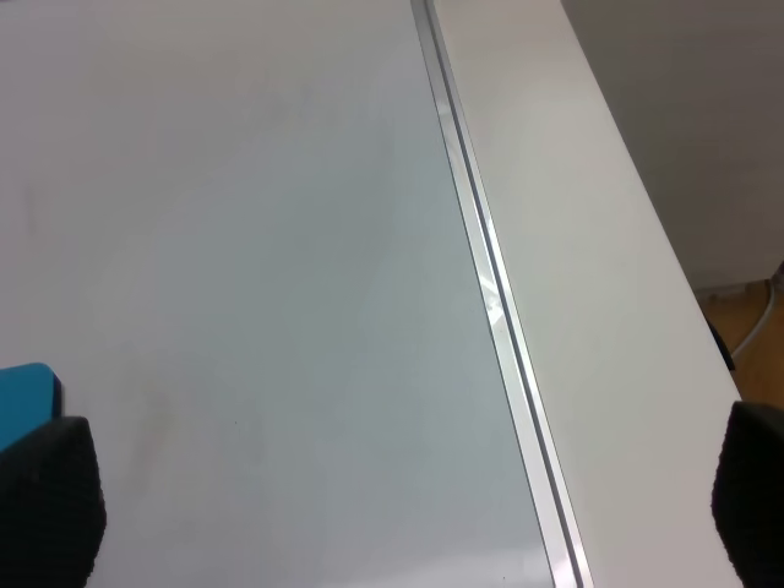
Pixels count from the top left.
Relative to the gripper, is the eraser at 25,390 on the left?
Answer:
Yes
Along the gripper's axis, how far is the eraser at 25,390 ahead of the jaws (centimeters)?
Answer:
26.2cm
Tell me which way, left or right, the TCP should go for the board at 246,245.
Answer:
Left
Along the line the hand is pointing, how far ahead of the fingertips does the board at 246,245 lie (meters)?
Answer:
0.355m
